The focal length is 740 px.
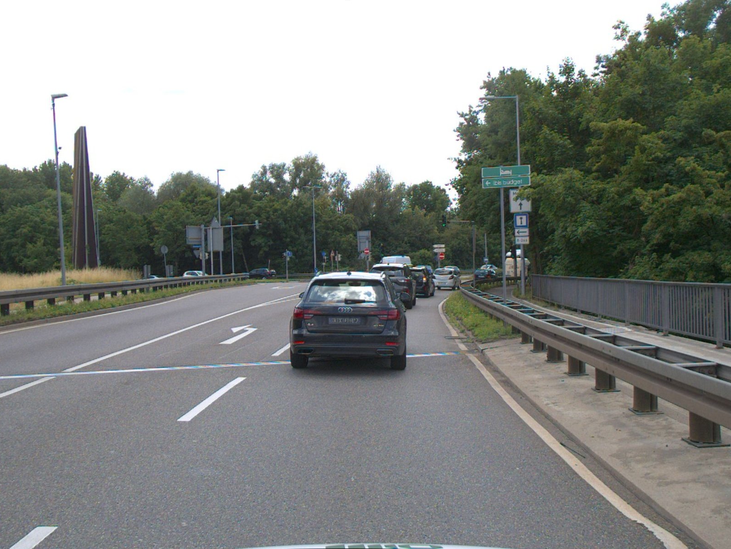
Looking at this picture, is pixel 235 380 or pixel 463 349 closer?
pixel 235 380

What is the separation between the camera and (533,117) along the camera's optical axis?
103 feet

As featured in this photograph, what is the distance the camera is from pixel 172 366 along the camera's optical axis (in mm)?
11366

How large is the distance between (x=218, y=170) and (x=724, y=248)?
4213 cm

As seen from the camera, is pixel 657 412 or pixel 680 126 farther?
pixel 680 126

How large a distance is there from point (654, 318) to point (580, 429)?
8.91m

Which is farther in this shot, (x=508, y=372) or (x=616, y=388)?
(x=508, y=372)

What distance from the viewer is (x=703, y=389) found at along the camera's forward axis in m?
5.40

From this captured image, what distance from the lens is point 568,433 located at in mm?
6901

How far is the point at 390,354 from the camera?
405 inches

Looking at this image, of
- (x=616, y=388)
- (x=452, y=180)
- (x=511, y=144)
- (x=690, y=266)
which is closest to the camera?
(x=616, y=388)

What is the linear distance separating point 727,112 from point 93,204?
47350 mm

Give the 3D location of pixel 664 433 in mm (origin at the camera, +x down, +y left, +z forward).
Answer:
(1289, -2544, 6374)

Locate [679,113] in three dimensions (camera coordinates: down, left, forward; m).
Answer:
(-5.52, -11.32, 26.89)

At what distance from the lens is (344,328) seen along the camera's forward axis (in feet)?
34.0

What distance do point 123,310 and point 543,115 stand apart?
18993 millimetres

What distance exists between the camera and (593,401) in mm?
8076

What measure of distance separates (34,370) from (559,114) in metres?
25.4

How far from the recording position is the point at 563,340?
380 inches

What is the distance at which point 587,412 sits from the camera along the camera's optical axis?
24.8 ft

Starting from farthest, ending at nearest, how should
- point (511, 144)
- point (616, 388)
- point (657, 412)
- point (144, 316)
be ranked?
1. point (511, 144)
2. point (144, 316)
3. point (616, 388)
4. point (657, 412)

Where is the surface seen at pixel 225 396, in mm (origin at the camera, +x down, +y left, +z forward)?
(1386, 1668, 8738)

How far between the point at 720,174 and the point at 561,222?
17.8ft
